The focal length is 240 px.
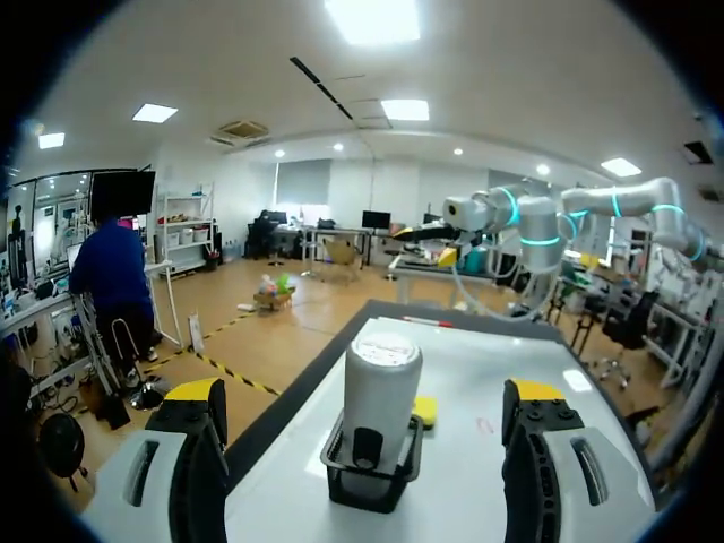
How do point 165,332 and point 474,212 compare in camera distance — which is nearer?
point 474,212

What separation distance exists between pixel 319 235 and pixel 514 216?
15.880 ft

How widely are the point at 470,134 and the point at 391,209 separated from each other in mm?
2369

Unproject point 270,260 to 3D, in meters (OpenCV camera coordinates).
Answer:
(-2.204, -0.439, 5.136)

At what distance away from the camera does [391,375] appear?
0.127 metres

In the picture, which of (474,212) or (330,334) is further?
(330,334)

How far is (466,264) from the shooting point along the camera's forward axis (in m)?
1.539

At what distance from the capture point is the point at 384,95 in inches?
90.71

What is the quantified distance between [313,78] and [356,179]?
3.137m

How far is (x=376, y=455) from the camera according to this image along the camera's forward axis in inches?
5.56

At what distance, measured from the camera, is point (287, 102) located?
7.918ft

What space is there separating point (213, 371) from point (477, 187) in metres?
5.371

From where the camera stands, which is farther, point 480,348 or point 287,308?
point 287,308

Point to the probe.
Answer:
(381, 379)

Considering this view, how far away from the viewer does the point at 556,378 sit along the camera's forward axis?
37.7 cm

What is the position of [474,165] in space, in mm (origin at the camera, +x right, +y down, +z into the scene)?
(2304, -2473, 4394)

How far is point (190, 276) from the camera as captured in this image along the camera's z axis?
3483 mm

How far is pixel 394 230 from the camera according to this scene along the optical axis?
16.238 ft
